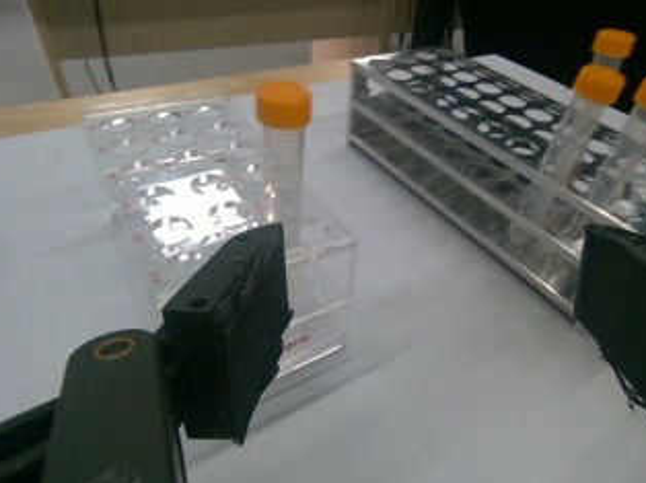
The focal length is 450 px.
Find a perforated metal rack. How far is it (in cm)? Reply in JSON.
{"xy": [451, 124], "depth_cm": 28.1}
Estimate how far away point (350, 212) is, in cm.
31.4
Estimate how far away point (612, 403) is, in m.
0.22
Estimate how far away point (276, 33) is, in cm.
154.9
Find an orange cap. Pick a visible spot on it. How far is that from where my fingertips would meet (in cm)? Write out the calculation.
Where the fingertips would meet: pixel (427, 271), depth ≈ 11.2 cm
Orange cap: pixel (282, 97), depth ≈ 16.2 cm
Ahead = object depth - fingertip depth = 16.2 - 11.2 = 5.0 cm
Right of the fingertips ≈ -4.8 cm
Down from the fingertips ≈ -6.1 cm
Total distance = sqrt(ahead^2 + right^2 + down^2) = sqrt(5.0^2 + (-4.8)^2 + (-6.1)^2) = 9.2 cm
